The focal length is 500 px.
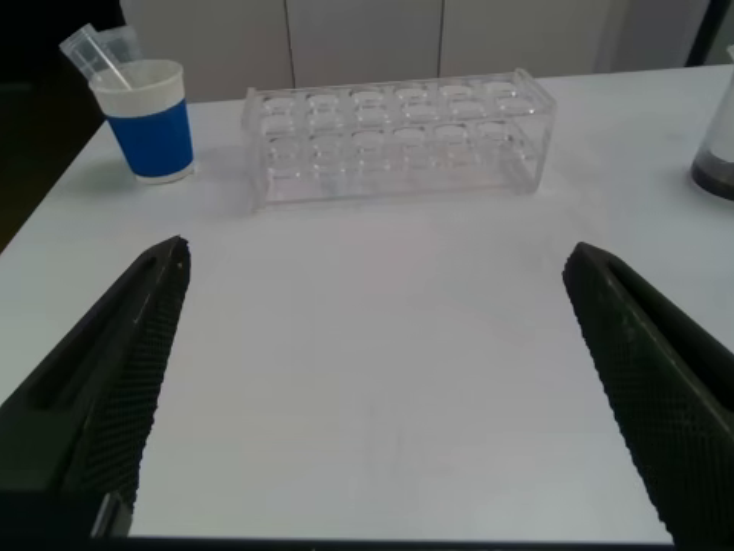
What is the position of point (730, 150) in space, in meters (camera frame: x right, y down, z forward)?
(0.271, -0.093, 0.387)

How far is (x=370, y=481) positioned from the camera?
233 mm

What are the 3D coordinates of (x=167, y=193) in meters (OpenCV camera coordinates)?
(-0.180, -0.074, 0.434)

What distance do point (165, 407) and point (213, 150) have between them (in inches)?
12.12

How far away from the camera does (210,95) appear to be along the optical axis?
1221 millimetres

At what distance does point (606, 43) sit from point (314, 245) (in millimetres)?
1024

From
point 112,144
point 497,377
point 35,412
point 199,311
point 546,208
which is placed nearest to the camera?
point 35,412

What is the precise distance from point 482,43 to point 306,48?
454 mm

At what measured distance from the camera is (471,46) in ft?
4.195

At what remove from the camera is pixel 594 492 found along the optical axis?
229mm

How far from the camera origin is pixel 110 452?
2.87 inches

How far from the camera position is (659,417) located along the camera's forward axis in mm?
87

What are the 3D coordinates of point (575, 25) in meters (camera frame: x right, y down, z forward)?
(0.451, -0.543, 1.099)

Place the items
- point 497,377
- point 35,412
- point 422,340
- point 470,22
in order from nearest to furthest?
point 35,412 < point 497,377 < point 422,340 < point 470,22

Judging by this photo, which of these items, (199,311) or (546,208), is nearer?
(199,311)

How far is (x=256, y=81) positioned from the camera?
1292 millimetres

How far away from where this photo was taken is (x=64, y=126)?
2.353 metres

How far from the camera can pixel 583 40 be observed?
1106 millimetres

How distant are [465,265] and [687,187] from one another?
0.705ft

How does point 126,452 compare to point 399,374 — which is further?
point 399,374

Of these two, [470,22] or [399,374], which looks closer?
[399,374]

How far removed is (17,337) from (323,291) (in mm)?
203

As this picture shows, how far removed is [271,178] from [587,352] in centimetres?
26.1
